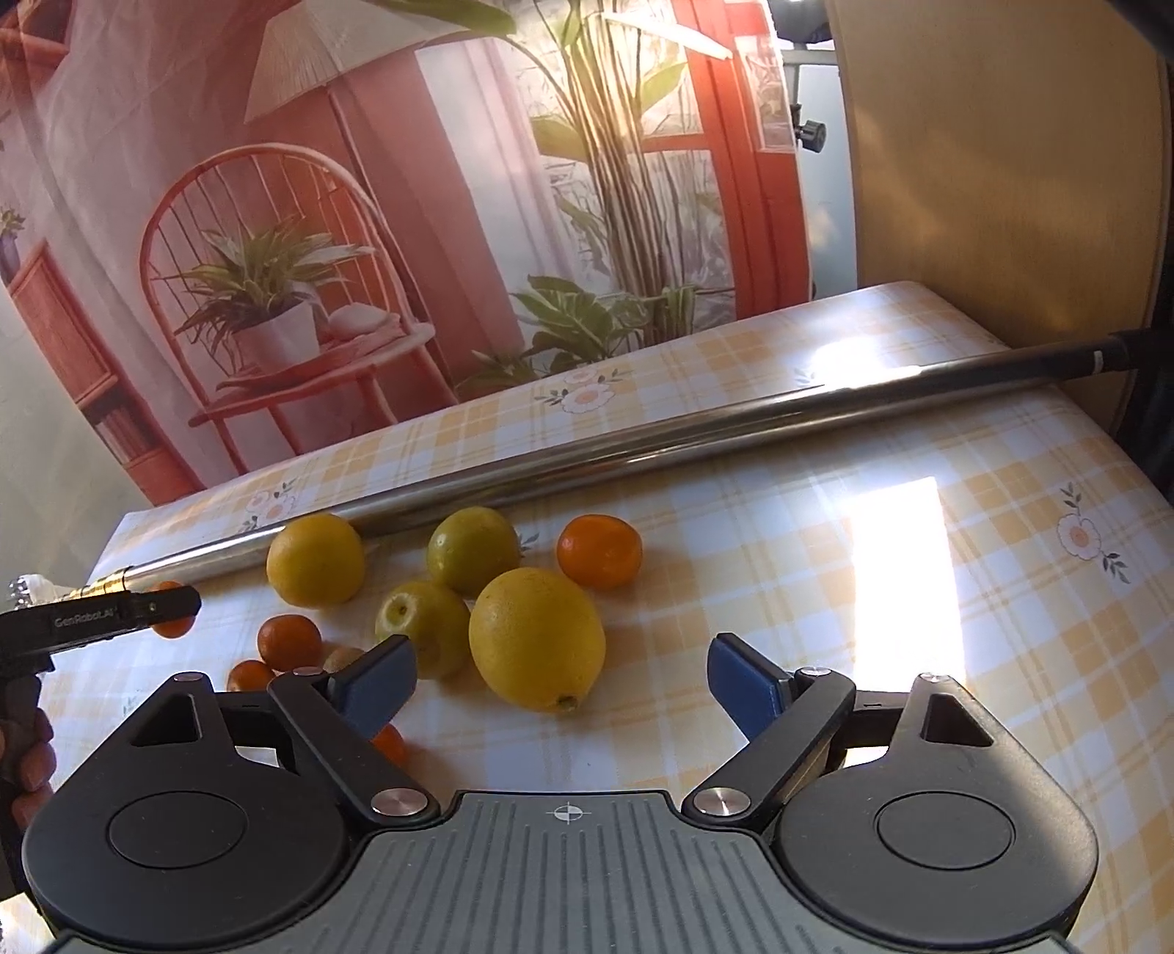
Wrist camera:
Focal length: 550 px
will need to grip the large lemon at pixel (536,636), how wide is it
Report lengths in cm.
Approx. 5.7 centimeters.
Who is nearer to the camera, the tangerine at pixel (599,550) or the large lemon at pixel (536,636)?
The large lemon.
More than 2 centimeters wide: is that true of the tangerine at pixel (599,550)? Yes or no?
Yes.
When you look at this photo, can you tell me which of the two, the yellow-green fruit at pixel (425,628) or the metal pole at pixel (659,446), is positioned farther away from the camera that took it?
The metal pole.
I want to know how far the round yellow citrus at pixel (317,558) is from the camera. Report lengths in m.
Approx. 0.287 meters.
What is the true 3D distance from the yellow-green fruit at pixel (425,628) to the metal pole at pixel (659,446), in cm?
Approx. 15.8 centimeters.
